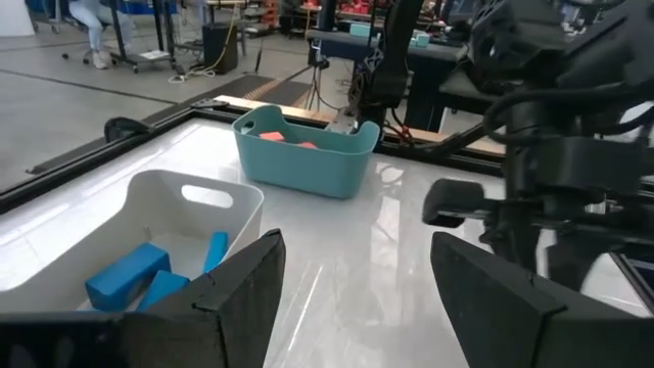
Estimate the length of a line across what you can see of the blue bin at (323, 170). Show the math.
Physical size ≈ 19.0 cm
Opposite edges: (236, 139), (367, 162)
Size in the image = √((367 - 236)² + (162 - 139)²) = 133 px
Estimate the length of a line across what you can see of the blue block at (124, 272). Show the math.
Physical size ≈ 3.4 cm
Opposite edges: (117, 261), (138, 292)
Size in the image = √((138 - 117)² + (292 - 261)²) = 37 px
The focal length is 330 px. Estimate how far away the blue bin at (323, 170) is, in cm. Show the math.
Depth = focal length · physical size / size in the image = 330 · 19.0 / 133 = 47.1 cm
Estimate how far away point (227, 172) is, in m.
0.54
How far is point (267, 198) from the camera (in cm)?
48.2
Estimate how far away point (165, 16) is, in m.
4.33
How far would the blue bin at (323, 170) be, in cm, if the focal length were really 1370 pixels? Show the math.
Depth = focal length · physical size / size in the image = 1370 · 19.0 / 133 = 195.7 cm
